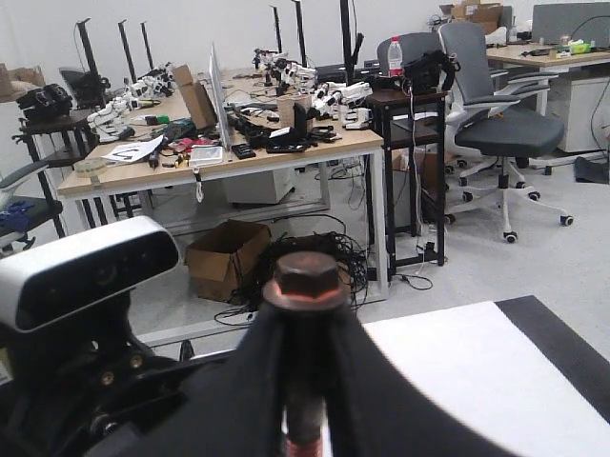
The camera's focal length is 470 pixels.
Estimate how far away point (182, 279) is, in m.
2.423
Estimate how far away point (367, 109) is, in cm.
194.6
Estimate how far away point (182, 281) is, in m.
2.401
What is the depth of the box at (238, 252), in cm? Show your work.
Real size ≈ 43.1 cm
Edge pixels: (195, 282), (270, 230)
Size in pixels = sqrt((270 - 195)^2 + (282 - 230)^2) = 91 px
Depth = focal length * real size / size in pixels = 470 * 43.1 / 91 = 222.6 cm
